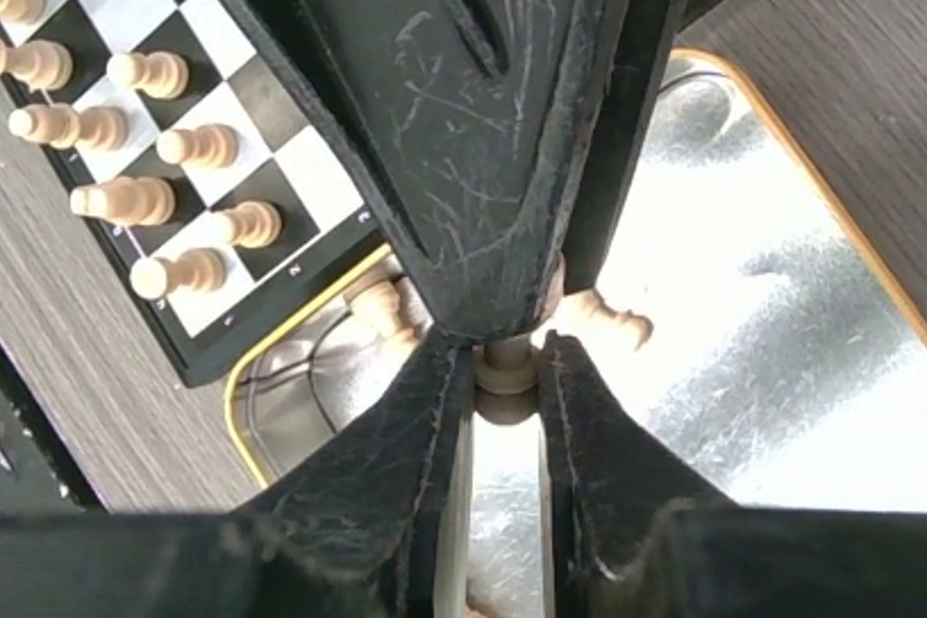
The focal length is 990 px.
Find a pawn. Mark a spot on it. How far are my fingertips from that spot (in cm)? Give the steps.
Where the fingertips would meet: at (505, 351), depth ≈ 14.9 cm
Pawn: at (162, 276), depth ≈ 31.3 cm
Forward = object depth - fingertip depth = 31.3 - 14.9 = 16.4 cm
Right of the fingertips ≈ -11.3 cm
Down from the fingertips ≈ -0.5 cm
Straight-line distance = sqrt(forward^2 + right^2 + down^2) = sqrt(16.4^2 + (-11.3)^2 + (-0.5)^2) = 19.9 cm
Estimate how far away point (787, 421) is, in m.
0.302
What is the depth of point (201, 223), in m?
0.343
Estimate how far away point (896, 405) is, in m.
0.293
